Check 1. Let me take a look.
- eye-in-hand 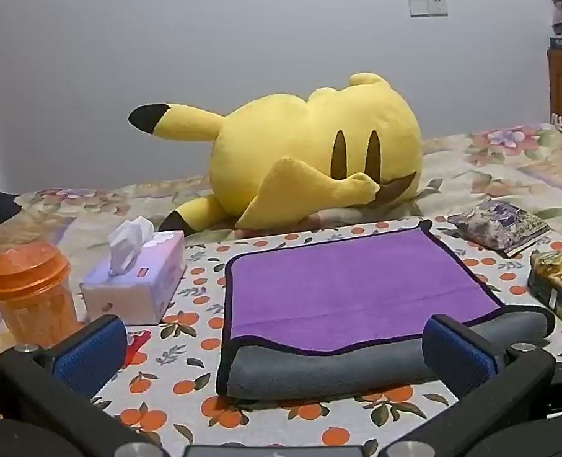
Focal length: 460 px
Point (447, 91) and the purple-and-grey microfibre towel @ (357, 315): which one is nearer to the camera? purple-and-grey microfibre towel @ (357, 315)
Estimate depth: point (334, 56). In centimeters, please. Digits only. 176
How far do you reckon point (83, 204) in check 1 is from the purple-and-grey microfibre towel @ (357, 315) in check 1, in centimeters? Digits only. 75
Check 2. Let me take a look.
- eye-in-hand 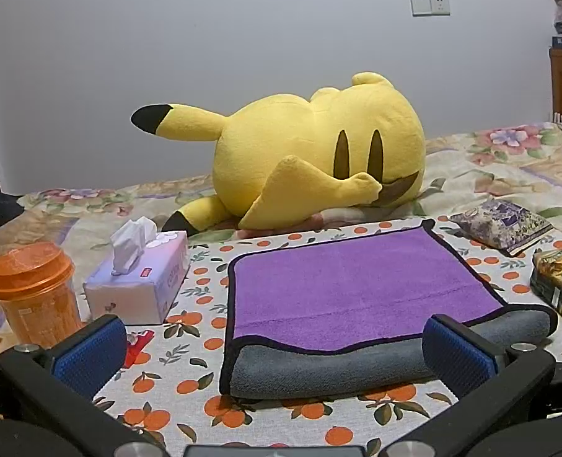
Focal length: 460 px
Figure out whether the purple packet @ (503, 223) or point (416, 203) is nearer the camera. purple packet @ (503, 223)
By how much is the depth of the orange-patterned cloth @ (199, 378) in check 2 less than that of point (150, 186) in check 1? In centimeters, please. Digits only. 71
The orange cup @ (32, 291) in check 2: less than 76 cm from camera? yes
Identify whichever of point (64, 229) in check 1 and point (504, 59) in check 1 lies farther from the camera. point (504, 59) in check 1
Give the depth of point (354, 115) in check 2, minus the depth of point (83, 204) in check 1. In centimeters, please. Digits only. -20
